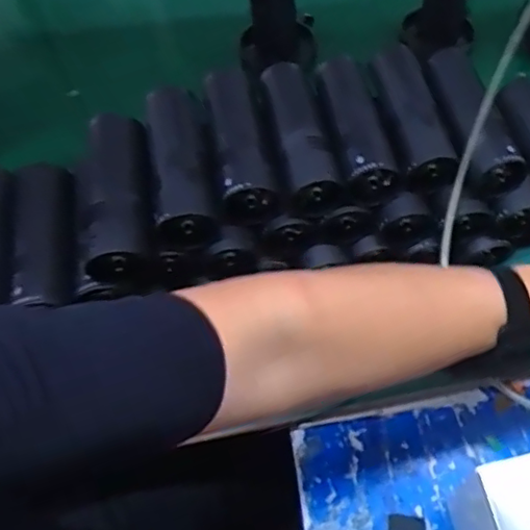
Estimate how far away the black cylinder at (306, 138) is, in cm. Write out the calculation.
Opposite edges: (277, 63), (323, 209)
Physical size: about 15.1 cm
Apparent size = sqrt((323 - 277)^2 + (209 - 63)^2) = 153 px
Focal length: about 620 px
Distance from the camera = focal length * physical size / apparent size = 620 * 15.1 / 153 = 61.2 cm
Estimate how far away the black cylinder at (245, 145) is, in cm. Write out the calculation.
Opposite edges: (230, 68), (254, 221)
Physical size: about 14.9 cm
Apparent size = sqrt((254 - 230)^2 + (221 - 68)^2) = 155 px
Distance from the camera = focal length * physical size / apparent size = 620 * 14.9 / 155 = 59.6 cm
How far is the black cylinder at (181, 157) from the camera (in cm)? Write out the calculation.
Opposite edges: (174, 87), (188, 246)
Physical size: about 14.8 cm
Apparent size = sqrt((188 - 174)^2 + (246 - 87)^2) = 160 px
Distance from the camera = focal length * physical size / apparent size = 620 * 14.8 / 160 = 57.4 cm
